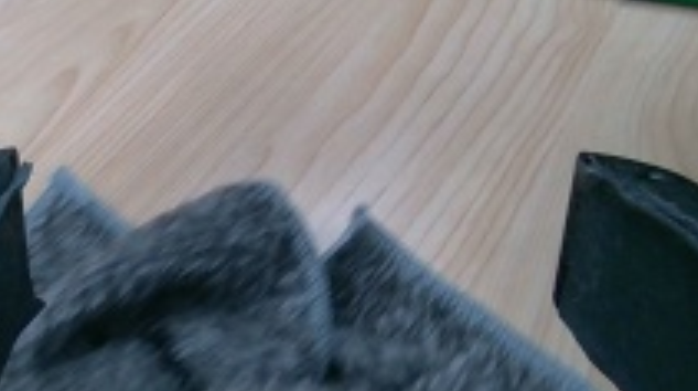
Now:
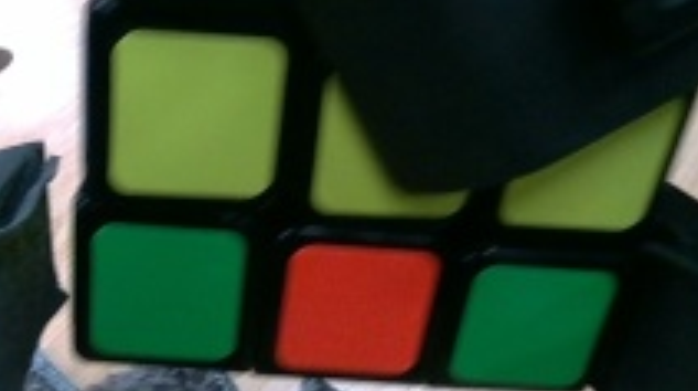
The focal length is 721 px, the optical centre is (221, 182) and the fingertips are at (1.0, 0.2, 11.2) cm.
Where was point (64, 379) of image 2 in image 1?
[110, 216]
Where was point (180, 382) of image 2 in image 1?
[253, 209]
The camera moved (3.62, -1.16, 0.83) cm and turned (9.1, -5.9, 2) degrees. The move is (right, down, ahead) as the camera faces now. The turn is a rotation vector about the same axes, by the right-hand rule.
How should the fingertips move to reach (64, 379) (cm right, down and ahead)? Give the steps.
Same point in image 1: (110, 216)
Lens distortion: small
Without the rotation = (110, 216) rotated by (-9.1, 5.9, -2) degrees = (187, 334)
Disparity in x = 187 − 64 = 123 px
Pixels from centre = 187 − 221 = -34 px
Depth = (focal length × move right − pixels from centre × move ahead) ÷ disparity = (721 × 3.62 − (-34) × 0.83) ÷ 123 = (2610.02 − (-28.22)) ÷ 123 = 2638.24 ÷ 123 = 21.4 cm
Right of the camera = (x − centre x) × depth ÷ focal length = (64 − 221) × 21.4 ÷ 721 = -4.7 cm
Down from the camera = (y − centre y) × depth ÷ focal length = (379 − 182) × 21.4 ÷ 721 = 5.8 cm
From the fingertips = (right, down, depth) − fingertips = (-4.7, 5.8, 21.4) − (1.0, 0.2, 11.2) = (-5.7, 5.6, 10.2) cm
Would closing now pinch that exact spot? no
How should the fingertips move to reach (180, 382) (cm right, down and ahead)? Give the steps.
Same point in image 1: (253, 209)
Lens distortion: small
Without the rotation = (253, 209) rotated by (-9.1, 5.9, -2) degrees = (332, 324)
Disparity in x = 332 − 180 = 152 px
Pixels from centre = 332 − 221 = 111 px
Depth = (focal length × move right − pixels from centre × move ahead) ÷ disparity = (721 × 3.62 − 111 × 0.83) ÷ 152 = (2610.02 − 92.13) ÷ 152 = 2517.89 ÷ 152 = 16.6 cm
Right of the camera = (x − centre x) × depth ÷ focal length = (180 − 221) × 16.6 ÷ 721 = -0.9 cm
Down from the camera = (y − centre y) × depth ÷ focal length = (382 − 182) × 16.6 ÷ 721 = 4.6 cm
From the fingertips = (right, down, depth) − fingertips = (-0.9, 4.6, 16.6) − (1.0, 0.2, 11.2) = (-1.9, 4.4, 5.4) cm
Would closing now pinch that exact spot? no
